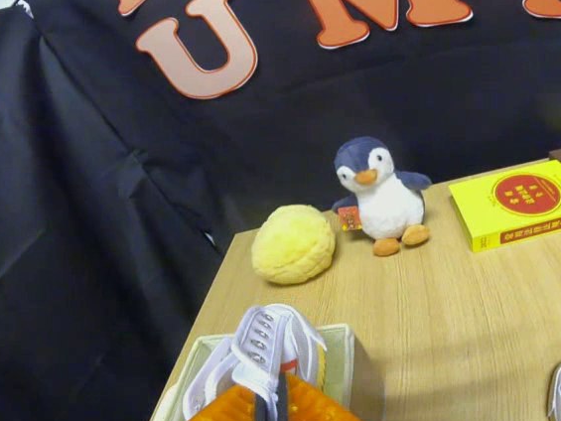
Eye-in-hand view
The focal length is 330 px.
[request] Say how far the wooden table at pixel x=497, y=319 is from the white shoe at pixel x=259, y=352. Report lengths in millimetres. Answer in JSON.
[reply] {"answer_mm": 364}
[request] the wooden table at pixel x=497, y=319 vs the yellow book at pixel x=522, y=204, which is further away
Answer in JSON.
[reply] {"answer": "yellow book"}
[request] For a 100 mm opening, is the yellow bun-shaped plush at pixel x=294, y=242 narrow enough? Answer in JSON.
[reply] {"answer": false}
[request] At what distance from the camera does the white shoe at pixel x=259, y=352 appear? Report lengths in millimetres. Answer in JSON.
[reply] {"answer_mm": 148}
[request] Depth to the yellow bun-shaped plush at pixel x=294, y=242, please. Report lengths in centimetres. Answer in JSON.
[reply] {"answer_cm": 54.2}
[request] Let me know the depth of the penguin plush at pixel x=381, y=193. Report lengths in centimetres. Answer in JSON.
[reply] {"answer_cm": 51.3}
